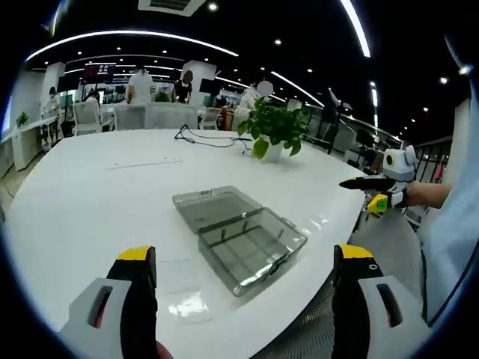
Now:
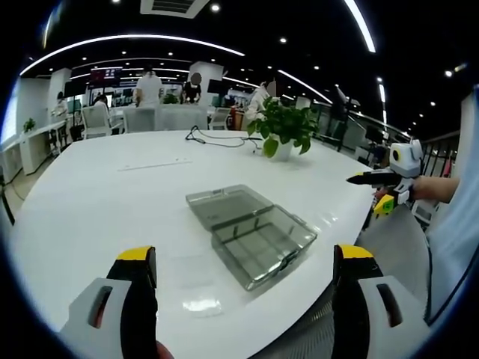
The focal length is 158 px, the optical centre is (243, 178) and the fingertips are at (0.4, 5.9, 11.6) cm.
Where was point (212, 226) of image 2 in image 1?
[199, 229]
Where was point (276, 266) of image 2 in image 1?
[266, 270]
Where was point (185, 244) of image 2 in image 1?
[172, 247]
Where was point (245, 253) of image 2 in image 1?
[233, 257]
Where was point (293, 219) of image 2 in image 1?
[282, 222]
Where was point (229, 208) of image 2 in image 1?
[217, 210]
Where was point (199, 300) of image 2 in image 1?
[186, 305]
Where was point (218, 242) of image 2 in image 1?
[205, 246]
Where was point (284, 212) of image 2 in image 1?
[273, 214]
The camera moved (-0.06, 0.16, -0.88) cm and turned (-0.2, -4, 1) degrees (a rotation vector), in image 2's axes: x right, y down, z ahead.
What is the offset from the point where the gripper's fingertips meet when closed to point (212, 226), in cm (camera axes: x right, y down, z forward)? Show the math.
Match in image 1: (199, 229)
Lens distortion: small
With the camera's turn undone = (199, 229) rotated by (0.2, 4, -1) degrees = (212, 228)
Parallax in y = 228 - 226 = 2 px, too small to triangulate
Estimated depth: about 24.8 cm
Right of the camera: about -5.1 cm
Down from the camera: about 7.9 cm
Offset = (right, down, depth) - fingertips = (-5.1, 7.9, 24.8) - (0.4, 5.9, 11.6) = (-5.5, 2.0, 13.2) cm
Between the fingers? no
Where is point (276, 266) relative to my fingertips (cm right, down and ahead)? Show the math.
Match in image 1: (266, 270)
Lens distortion: too large to triangulate
Estimated depth: about 18.9 cm
Right of the camera: about 4.5 cm
Down from the camera: about 12.0 cm
Offset = (right, down, depth) - fingertips = (4.5, 12.0, 18.9) - (0.4, 5.9, 11.6) = (4.1, 6.1, 7.3) cm
Between the fingers? no
